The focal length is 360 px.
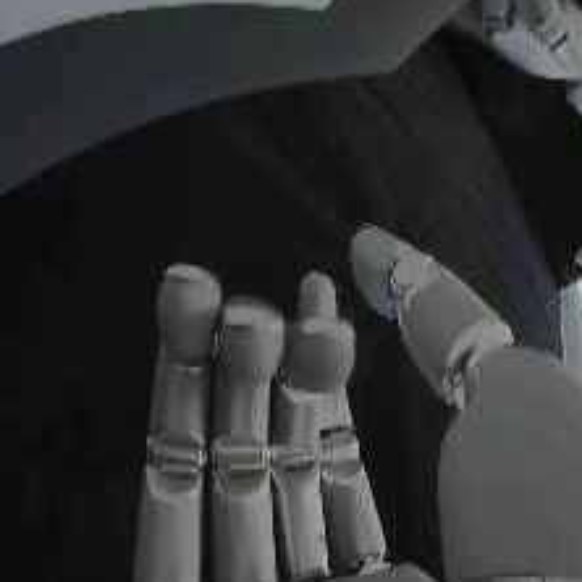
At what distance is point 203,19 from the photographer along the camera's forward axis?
0.860 ft

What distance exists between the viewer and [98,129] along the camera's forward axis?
0.910 feet

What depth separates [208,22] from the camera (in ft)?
0.884

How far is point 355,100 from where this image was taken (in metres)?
1.217

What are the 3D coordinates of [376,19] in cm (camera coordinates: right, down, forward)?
(10.1, -31.2, 45.1)

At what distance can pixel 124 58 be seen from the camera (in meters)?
0.237

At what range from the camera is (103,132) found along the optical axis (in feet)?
0.937

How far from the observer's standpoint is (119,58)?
0.233 meters

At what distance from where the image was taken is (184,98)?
0.343m

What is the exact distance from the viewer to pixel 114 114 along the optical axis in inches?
10.99
